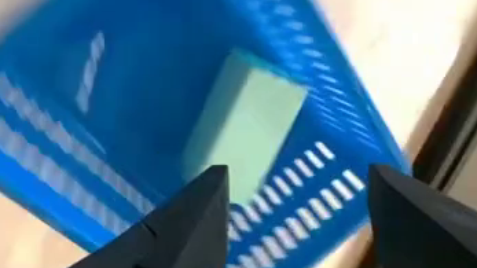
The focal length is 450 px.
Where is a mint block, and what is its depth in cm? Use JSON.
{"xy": [259, 116], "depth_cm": 19.8}
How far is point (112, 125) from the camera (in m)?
0.203
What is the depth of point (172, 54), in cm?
20.1
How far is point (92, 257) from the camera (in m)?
0.064
